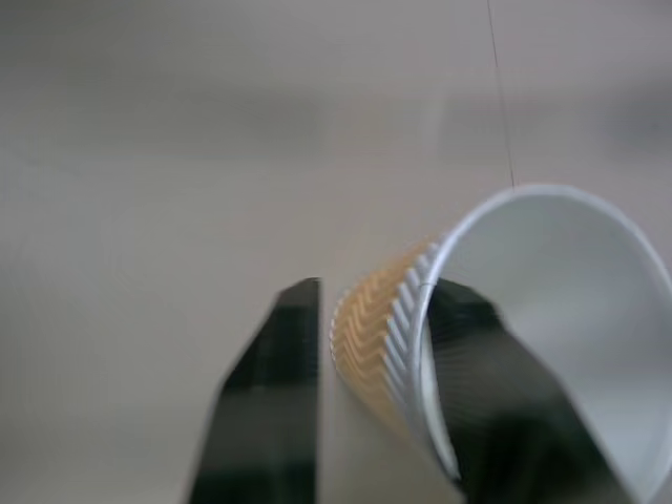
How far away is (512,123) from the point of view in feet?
0.732

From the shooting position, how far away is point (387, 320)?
8.6cm

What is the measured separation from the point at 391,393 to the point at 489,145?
167 mm

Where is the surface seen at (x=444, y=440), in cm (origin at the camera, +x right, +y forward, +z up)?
(2.0, 7.3, -3.3)

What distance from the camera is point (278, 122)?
16.9cm

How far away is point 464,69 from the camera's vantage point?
0.215m

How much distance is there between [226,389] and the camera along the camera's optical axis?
6.6cm

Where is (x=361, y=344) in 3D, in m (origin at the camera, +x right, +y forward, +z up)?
(0.008, 0.106, -0.024)

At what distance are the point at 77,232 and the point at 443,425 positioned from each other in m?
0.126

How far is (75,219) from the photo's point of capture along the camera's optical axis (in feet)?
0.442

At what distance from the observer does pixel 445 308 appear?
0.075 metres

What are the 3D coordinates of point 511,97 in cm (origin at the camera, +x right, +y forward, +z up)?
(10.0, 22.6, 8.5)

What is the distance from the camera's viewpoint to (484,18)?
22.6 cm

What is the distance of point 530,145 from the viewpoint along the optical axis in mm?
226
